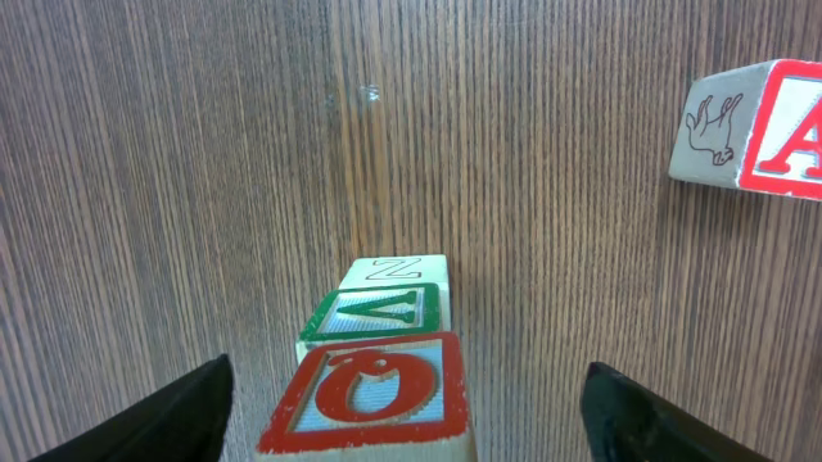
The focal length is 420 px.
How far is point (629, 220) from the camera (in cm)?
13.4
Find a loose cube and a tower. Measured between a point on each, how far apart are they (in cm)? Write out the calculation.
Loose cube: pixel (752, 128), depth: about 9.7 cm
Tower: pixel (374, 315), depth: about 9.4 cm
Difference across the image: about 9.8 cm
Depth difference = 9.7 - 9.4 = 0.3 cm
Total distance = sqrt(difference across the image^2 + depth difference^2) = sqrt(9.8^2 + 0.3^2) = 9.8 cm
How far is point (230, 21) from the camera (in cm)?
12.8
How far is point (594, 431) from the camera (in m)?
0.089
